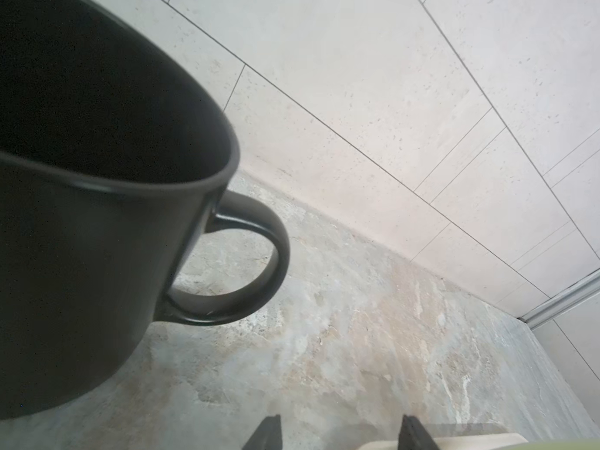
### How far do the arm's fingertips sit from the black mug, in centimetres? Just the number.
14.3

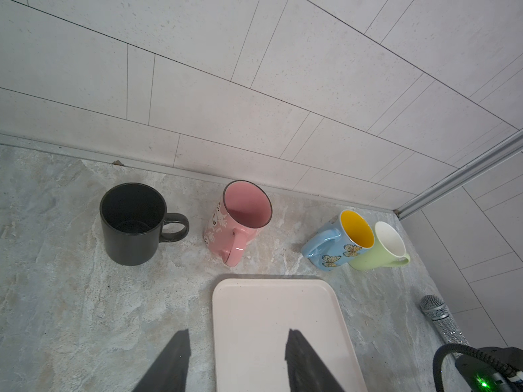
### How far do the arm's fingertips sit from the pink mug seen at <243, 212>, in centimetres? Just the number.
31.8

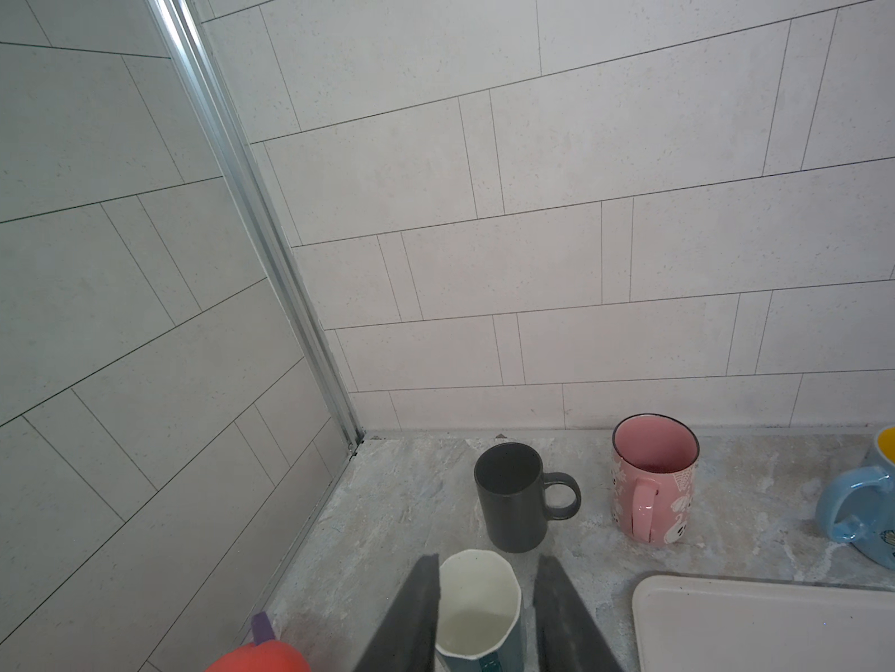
### How far do the arm's fingertips sit from the tray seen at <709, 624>, in centimetres? Just the number.
38.6

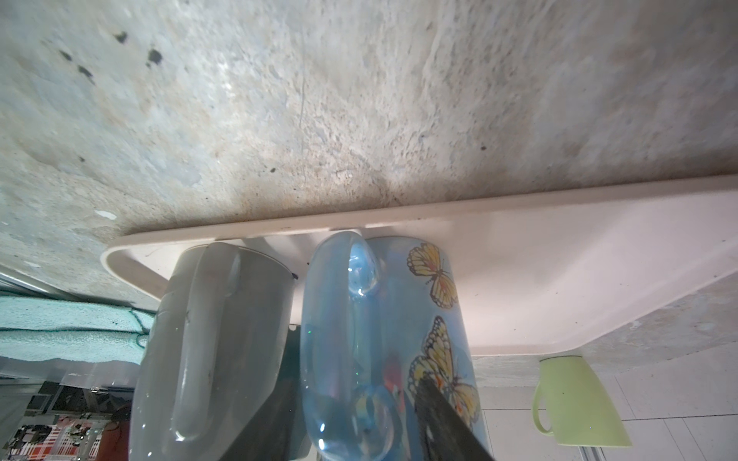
### How far do the arm's fingertips sit from the beige tray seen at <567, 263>, in centimetres? Just the number.
15.5

